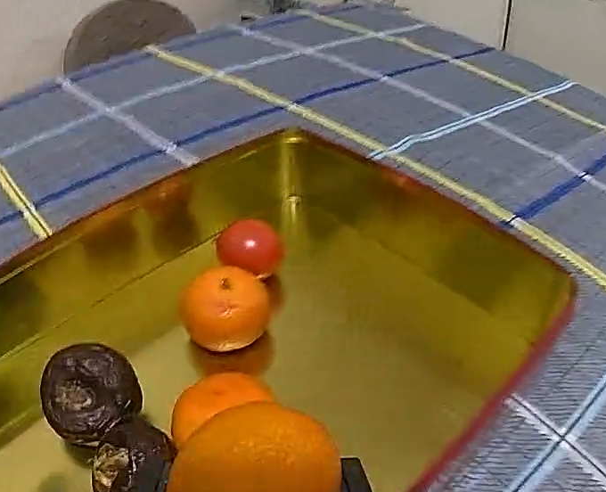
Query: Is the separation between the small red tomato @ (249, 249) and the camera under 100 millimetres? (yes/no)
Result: No.
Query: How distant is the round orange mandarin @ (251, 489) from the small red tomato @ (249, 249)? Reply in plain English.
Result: Looks like 168 millimetres.
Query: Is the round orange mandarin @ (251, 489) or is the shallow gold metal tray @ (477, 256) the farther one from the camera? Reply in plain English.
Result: The shallow gold metal tray, by depth.
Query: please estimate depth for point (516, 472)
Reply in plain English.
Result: About 189 millimetres.
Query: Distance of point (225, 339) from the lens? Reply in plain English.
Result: Roughly 220 millimetres from the viewpoint.
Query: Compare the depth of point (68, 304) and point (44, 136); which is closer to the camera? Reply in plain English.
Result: It looks like point (68, 304) is nearer.
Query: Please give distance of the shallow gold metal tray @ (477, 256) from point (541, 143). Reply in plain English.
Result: ~215 millimetres
